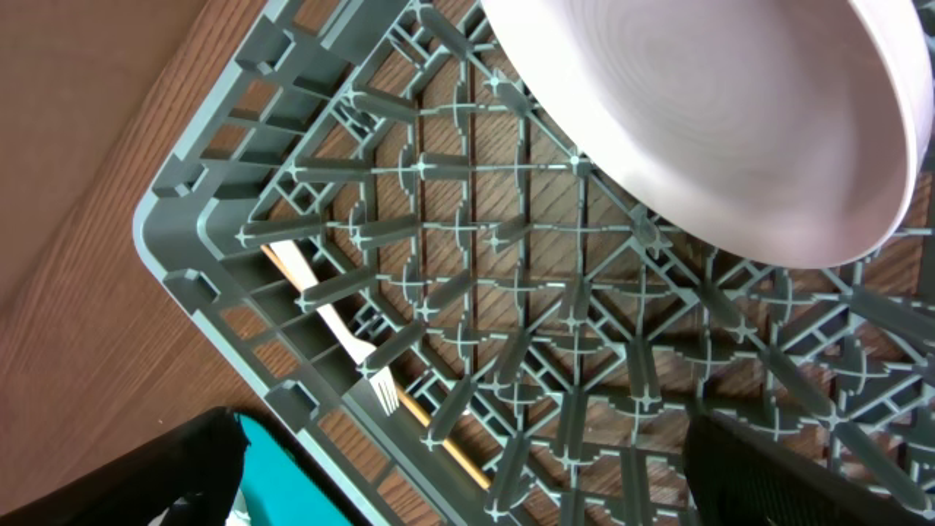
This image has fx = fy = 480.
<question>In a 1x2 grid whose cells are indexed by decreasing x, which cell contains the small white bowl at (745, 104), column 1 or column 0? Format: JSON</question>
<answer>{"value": "column 0"}</answer>
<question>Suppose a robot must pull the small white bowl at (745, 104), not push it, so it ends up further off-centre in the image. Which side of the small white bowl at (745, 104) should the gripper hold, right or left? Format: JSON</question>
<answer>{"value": "right"}</answer>
